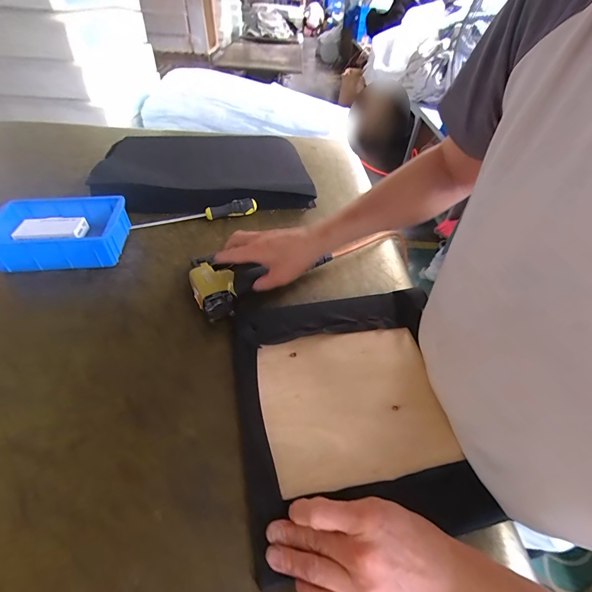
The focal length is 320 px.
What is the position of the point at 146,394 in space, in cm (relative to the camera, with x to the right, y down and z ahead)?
(-18.5, 12.2, 39.2)

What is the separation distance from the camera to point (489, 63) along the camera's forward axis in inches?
11.28

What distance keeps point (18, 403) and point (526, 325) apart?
526mm

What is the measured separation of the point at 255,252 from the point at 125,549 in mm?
346

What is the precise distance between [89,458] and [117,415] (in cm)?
4.8

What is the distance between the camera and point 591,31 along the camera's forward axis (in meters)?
0.187

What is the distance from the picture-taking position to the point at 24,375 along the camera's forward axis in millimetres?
396

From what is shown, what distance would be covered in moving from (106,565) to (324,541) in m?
0.193

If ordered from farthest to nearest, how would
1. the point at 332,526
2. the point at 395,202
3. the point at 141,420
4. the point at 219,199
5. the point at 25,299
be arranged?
the point at 219,199 > the point at 25,299 > the point at 395,202 > the point at 141,420 > the point at 332,526

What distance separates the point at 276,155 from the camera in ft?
2.698

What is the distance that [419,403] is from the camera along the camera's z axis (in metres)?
0.400

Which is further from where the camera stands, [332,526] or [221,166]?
[221,166]

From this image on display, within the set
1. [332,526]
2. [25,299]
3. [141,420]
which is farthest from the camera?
[25,299]

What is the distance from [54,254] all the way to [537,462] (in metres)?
0.658

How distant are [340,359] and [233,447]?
178mm

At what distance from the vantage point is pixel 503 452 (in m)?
0.307

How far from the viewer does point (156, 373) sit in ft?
1.365

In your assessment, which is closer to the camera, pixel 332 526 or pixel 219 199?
pixel 332 526

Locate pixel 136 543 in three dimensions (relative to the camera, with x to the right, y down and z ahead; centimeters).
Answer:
(-14.7, 22.8, 29.3)

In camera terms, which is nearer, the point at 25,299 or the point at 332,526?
the point at 332,526

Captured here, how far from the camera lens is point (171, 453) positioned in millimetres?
349

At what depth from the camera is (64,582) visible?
10.60 inches

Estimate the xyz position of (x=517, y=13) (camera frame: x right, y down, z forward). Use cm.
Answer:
(16.7, -21.3, 24.0)
